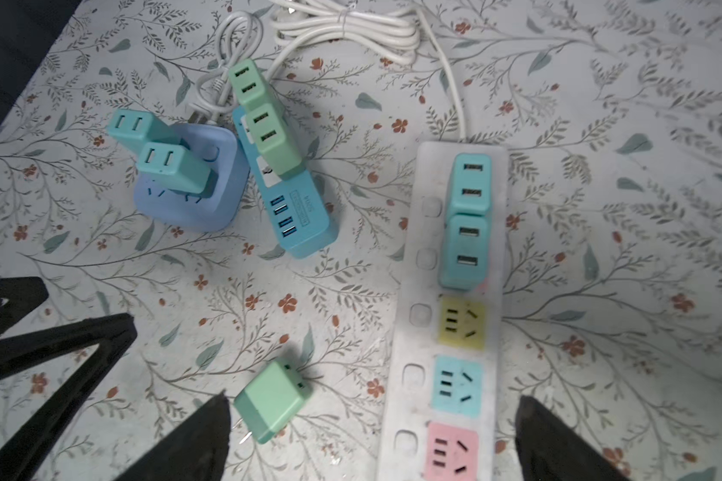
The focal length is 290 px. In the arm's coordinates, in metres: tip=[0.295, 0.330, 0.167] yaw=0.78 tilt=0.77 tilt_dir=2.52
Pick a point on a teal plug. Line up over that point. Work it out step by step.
Teal plug: at (134, 127)
Where the gripper would land: (398, 370)
Offset right in the image ≈ -0.215 m
Offset up in the image ≈ 0.185 m
Image right, in the arm's axes = (cos(yaw), sin(yaw)) = (cos(0.78), sin(0.78)) = (0.711, 0.703)
Image up, in the arm's axes = (-sin(yaw), cos(yaw)) = (-0.703, 0.711)
Move = offset right · image right + offset up · image up = -0.215 · (0.711, 0.703) + 0.185 · (-0.703, 0.711) = (-0.283, -0.020) m
Target = tip + move = (0.295, 0.330) + (-0.283, -0.020) = (0.012, 0.310) m
Distance to move = √((-0.283)² + (-0.020)²) = 0.284 m
Lined up already (within 0.02 m)? 0.284 ≥ 0.02, so no
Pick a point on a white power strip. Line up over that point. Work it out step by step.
White power strip: at (435, 460)
Where the gripper would land: (398, 370)
Offset right in the image ≈ 0.024 m
Offset up in the image ≈ -0.054 m
Image right, in the arm's axes = (cos(yaw), sin(yaw)) = (cos(0.78), sin(0.78)) = (0.711, 0.703)
Image up, in the arm's axes = (-sin(yaw), cos(yaw)) = (-0.703, 0.711)
Move = offset right · image right + offset up · image up = 0.024 · (0.711, 0.703) + (-0.054) · (-0.703, 0.711) = (0.055, -0.022) m
Target = tip + move = (0.295, 0.330) + (0.055, -0.022) = (0.350, 0.308) m
Distance to move = √(0.055² + (-0.022)²) = 0.059 m
Lined up already (within 0.02 m)? 0.059 ≥ 0.02, so no
